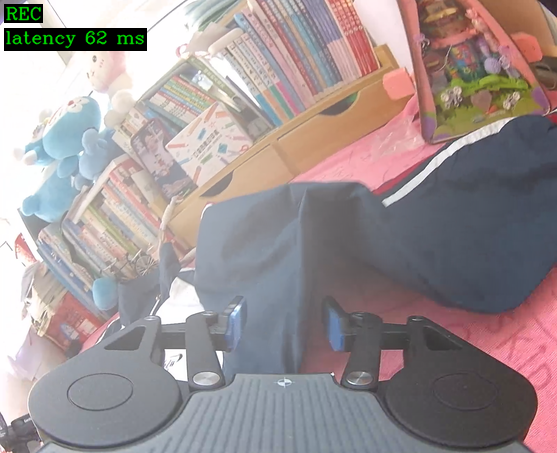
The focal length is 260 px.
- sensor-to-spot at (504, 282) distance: 10.8 centimetres
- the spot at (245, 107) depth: 41.0 centimetres
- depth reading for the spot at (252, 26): 31.8 centimetres
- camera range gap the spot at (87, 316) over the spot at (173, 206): 8.9 centimetres
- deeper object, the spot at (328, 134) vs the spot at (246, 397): the spot at (328, 134)
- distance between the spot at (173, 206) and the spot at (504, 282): 47.3 centimetres
